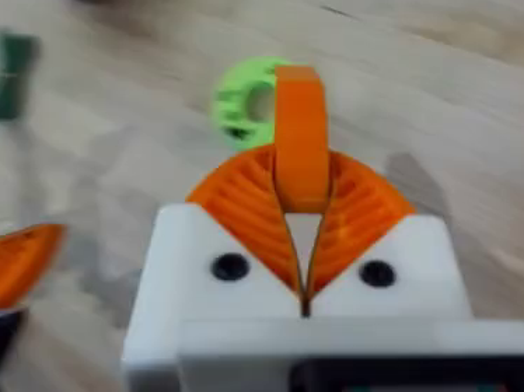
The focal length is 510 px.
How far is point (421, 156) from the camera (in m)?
0.417
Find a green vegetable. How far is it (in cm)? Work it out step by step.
Position in the image: (10, 73)
Edges: (5, 120), (17, 34)
Span in pixels = √((17 - 5)² + (120 - 34)²) = 87 px
Real span ≈ 10.2 cm
Distance from the camera = focal length · real span / span in pixels = 510 · 10.2 / 87 = 59.8 cm
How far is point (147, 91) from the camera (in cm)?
51.9
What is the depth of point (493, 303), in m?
0.368
